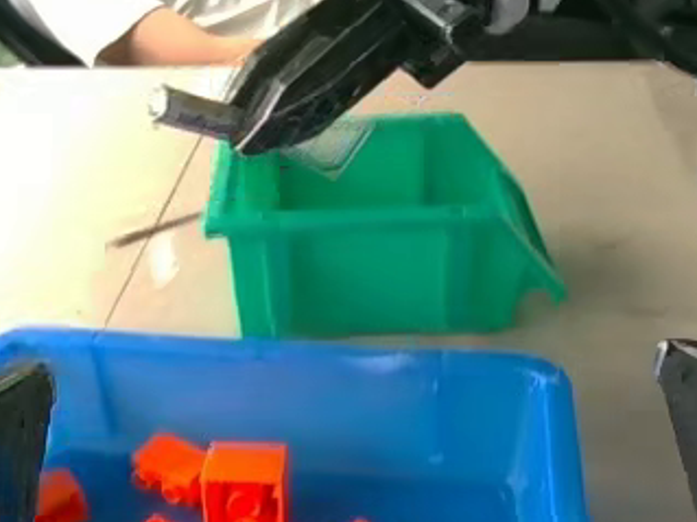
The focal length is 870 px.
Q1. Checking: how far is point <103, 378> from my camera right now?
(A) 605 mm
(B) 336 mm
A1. (B) 336 mm

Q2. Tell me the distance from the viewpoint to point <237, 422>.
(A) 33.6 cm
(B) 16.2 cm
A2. (A) 33.6 cm

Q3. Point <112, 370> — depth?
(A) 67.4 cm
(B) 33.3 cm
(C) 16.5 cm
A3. (B) 33.3 cm

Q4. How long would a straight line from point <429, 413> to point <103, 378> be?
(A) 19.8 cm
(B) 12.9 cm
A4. (B) 12.9 cm

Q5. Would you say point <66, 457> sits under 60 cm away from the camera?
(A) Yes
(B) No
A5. (A) Yes

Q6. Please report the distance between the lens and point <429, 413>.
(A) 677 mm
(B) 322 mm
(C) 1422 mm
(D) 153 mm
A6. (B) 322 mm

